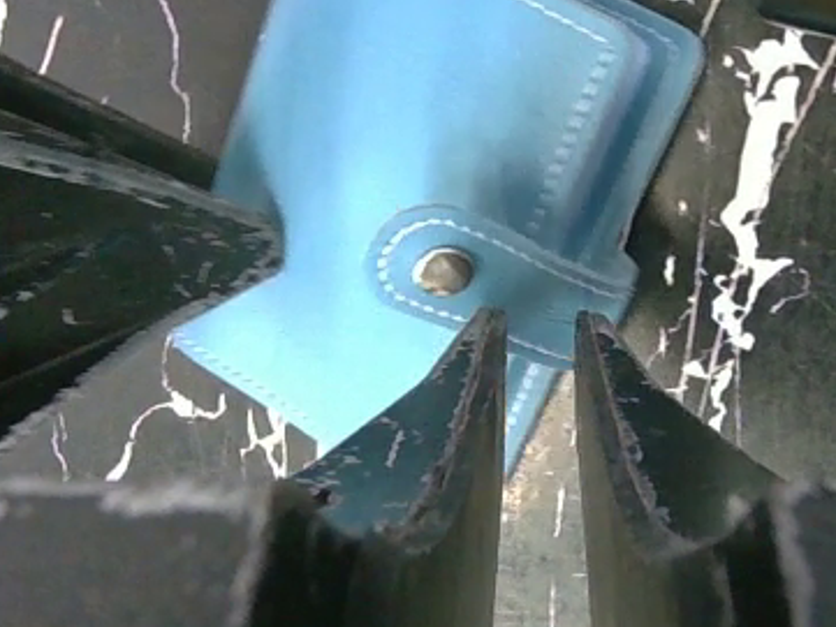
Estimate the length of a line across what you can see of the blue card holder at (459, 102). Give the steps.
Actual size ≈ 8.2 cm
Opposite edges: (230, 132), (629, 259)
Size in pixels = √((629 − 230)² + (259 − 132)²) = 419 px
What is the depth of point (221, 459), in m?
0.213
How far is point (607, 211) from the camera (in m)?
0.163
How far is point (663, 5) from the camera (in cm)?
16.3
